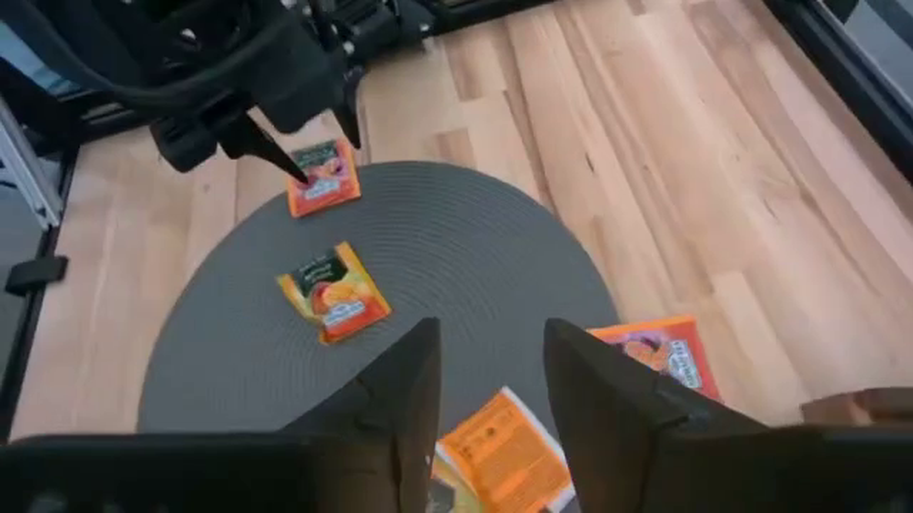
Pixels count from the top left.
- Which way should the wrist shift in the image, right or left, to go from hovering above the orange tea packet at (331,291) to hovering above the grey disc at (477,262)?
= right
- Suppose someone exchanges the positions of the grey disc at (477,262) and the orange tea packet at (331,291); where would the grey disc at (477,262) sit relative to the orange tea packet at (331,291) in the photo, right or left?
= left
